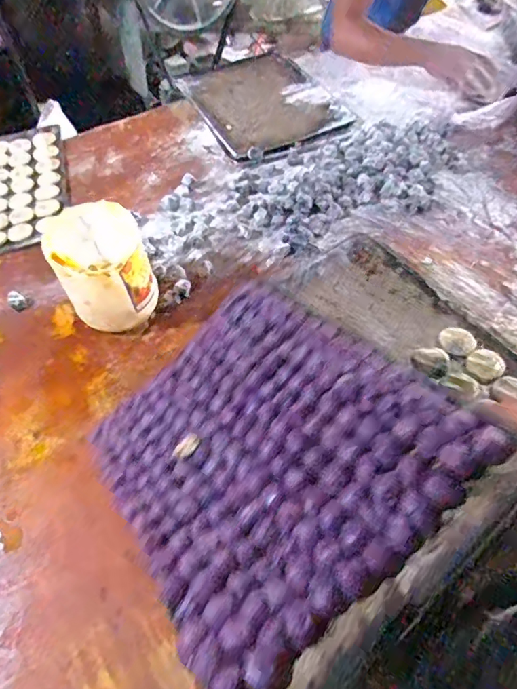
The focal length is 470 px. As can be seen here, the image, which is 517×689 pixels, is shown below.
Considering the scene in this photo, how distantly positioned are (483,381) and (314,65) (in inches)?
43.61

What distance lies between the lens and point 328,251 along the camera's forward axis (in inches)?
34.71

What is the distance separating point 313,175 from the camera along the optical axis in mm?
1019

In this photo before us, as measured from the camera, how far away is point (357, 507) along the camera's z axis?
414mm

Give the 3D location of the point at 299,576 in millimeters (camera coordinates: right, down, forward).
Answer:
(35, 196, 396)

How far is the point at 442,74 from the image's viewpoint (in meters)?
1.104

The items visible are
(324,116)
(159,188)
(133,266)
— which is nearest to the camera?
(133,266)

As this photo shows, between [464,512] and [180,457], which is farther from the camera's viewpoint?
[180,457]

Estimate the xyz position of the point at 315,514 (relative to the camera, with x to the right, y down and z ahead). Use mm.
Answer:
(52, 154, 425)

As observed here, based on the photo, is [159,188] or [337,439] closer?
[337,439]

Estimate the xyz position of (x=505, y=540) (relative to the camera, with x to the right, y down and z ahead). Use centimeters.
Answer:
(19.4, 15.3, 36.7)

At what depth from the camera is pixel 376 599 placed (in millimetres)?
372

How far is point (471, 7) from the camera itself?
1444 mm

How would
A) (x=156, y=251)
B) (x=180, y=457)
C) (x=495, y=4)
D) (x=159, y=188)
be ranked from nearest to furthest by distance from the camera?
(x=180, y=457) < (x=156, y=251) < (x=159, y=188) < (x=495, y=4)

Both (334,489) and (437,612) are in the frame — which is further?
(334,489)

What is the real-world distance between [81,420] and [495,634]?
24.47 inches

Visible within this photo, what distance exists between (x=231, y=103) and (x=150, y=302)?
728 mm

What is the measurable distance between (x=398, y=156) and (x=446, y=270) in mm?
350

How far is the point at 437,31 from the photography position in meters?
1.441

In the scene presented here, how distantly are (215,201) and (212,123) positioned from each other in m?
0.297

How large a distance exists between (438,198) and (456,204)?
0.128 ft

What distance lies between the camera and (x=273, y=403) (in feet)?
1.726

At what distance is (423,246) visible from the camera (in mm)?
904
